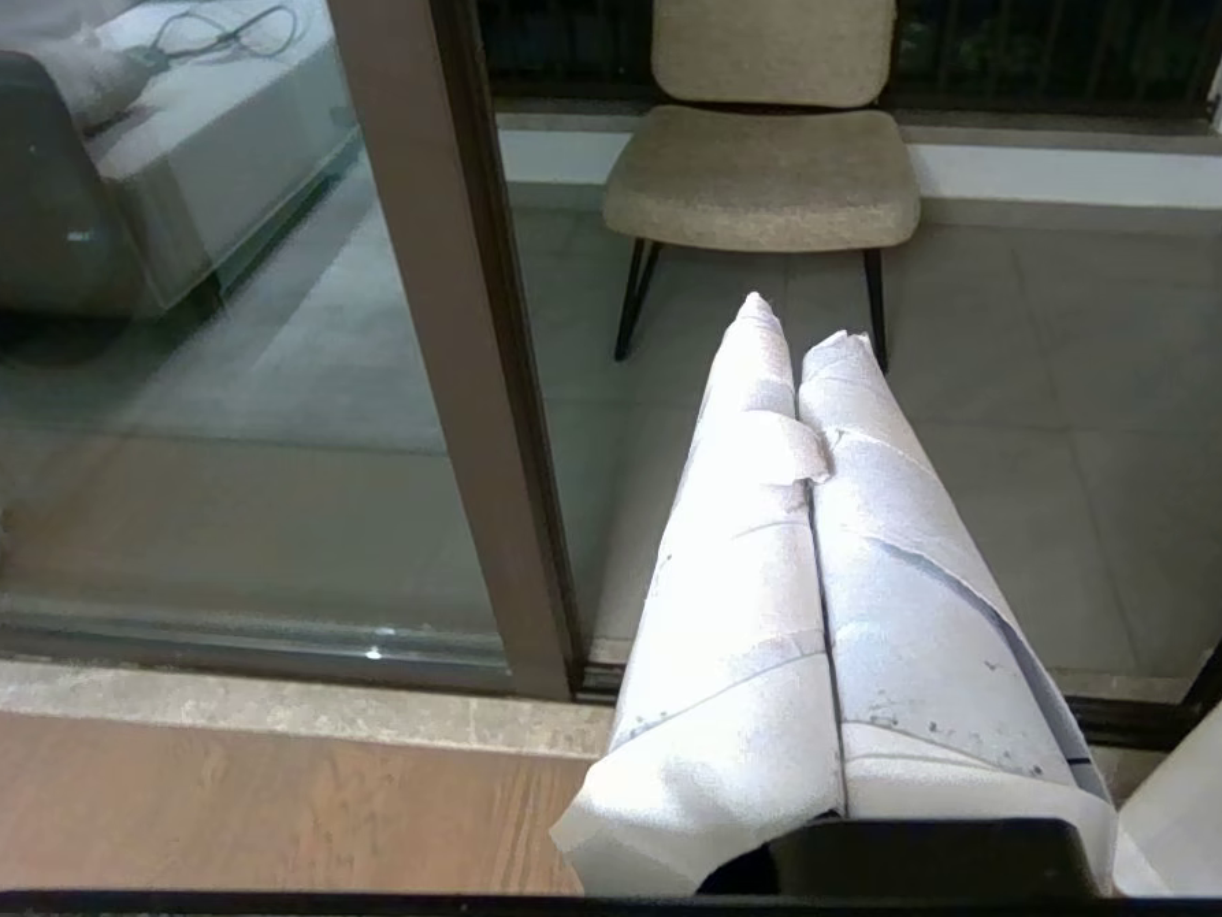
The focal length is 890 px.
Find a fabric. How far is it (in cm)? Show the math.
Pixel: (731, 182)
Endpoints: (610, 175), (915, 184)
Size in the image = √((915 - 610)² + (184 - 175)²) = 305 px
Actual size ≈ 61.8 cm
Depth = focal length · actual size / size in the image = 890 · 61.8 / 305 = 180.3 cm
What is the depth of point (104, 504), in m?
1.173
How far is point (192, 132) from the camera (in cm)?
78.0
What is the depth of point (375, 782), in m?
1.247
